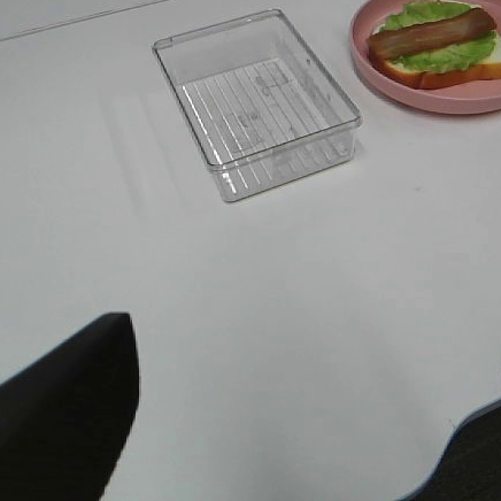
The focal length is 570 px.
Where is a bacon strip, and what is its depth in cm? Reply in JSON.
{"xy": [387, 44], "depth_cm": 56.1}
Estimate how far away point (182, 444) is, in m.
0.348
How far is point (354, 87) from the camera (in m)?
0.570
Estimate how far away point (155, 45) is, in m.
0.539
